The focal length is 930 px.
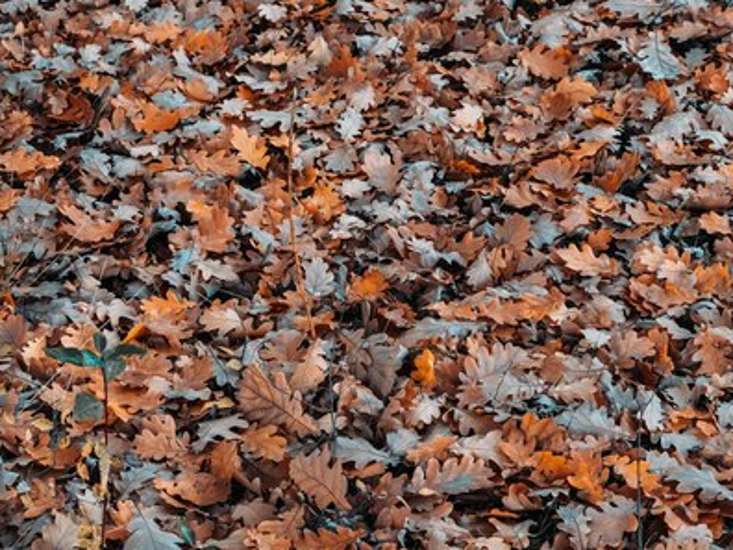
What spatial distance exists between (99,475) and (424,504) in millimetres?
902

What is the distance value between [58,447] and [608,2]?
10.6ft

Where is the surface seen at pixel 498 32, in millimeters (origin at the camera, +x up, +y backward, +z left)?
(1102, -4250, -601)

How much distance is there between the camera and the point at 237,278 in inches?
124

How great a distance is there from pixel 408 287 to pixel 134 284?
3.02 ft

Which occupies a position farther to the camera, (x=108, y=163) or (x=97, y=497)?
(x=108, y=163)

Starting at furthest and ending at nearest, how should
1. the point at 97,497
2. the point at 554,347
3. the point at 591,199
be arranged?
the point at 591,199
the point at 554,347
the point at 97,497

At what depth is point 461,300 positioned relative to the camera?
10.1 ft

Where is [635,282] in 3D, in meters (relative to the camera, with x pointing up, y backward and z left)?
(-0.02, -3.18, -0.91)

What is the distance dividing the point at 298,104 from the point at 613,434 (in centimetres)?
191

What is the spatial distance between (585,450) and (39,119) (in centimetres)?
247

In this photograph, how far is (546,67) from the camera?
408 cm

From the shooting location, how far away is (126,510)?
245 centimetres

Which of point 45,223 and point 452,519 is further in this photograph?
point 45,223

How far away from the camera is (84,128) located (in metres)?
3.69

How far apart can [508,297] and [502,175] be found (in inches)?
27.1

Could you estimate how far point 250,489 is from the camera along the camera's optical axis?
255 cm

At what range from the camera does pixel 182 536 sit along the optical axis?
2394 millimetres

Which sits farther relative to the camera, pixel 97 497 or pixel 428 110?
pixel 428 110

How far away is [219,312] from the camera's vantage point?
9.78 ft

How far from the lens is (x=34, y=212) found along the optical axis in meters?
3.30

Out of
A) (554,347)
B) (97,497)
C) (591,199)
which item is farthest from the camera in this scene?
(591,199)

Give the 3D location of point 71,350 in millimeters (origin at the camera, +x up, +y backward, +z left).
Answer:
(-167, -2036, 649)
